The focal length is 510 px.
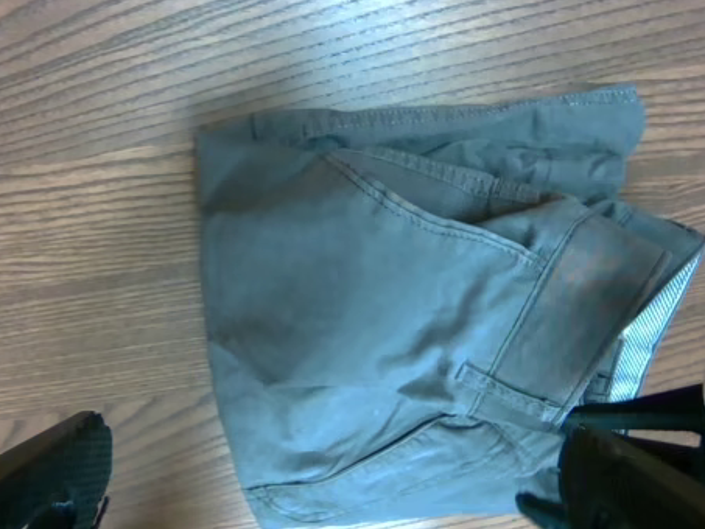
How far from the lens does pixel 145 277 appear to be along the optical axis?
0.315 meters

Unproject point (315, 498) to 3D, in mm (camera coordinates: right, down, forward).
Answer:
(-28, 172, 369)

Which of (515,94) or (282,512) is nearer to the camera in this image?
(515,94)

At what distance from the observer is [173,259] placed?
313 millimetres

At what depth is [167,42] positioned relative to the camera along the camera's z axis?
27.4cm

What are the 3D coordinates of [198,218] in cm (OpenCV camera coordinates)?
(-9.5, -2.8, 30.7)

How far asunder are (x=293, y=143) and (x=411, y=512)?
293mm

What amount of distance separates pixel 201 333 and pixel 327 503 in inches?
6.28

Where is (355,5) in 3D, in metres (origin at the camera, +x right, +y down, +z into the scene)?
(0.001, -0.143, 0.278)

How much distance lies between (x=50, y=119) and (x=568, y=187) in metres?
0.313

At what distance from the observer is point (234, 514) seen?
0.383 meters

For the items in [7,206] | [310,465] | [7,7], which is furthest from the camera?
[310,465]

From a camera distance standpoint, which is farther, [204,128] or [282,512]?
[282,512]

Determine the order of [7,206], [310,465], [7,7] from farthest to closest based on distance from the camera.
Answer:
[310,465], [7,206], [7,7]

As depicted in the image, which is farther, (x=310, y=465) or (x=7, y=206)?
(x=310, y=465)

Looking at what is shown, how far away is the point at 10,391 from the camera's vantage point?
1.083ft

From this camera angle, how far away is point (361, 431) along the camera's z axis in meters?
0.341

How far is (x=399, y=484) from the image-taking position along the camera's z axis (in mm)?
372

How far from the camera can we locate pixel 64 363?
12.92 inches

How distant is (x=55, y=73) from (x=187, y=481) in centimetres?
28.6

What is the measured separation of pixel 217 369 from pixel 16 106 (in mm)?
193

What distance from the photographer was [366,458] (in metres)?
0.354

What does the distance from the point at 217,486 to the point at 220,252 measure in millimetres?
191
